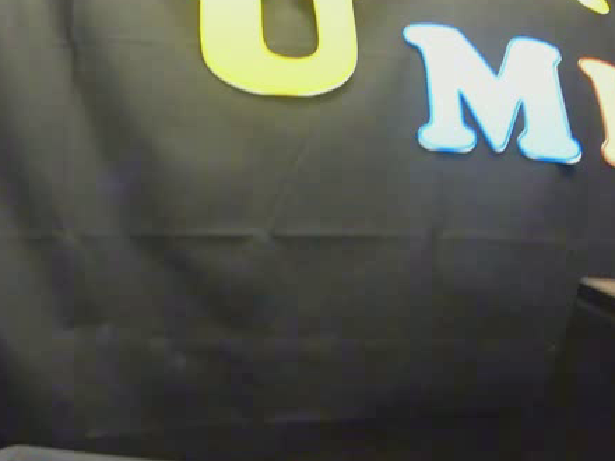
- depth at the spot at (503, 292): 33.8 inches
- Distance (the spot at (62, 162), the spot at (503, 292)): 33.6 inches
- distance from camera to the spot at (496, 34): 33.0 inches
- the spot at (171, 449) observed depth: 29.5 inches
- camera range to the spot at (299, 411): 32.1 inches
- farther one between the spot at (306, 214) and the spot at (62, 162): the spot at (306, 214)
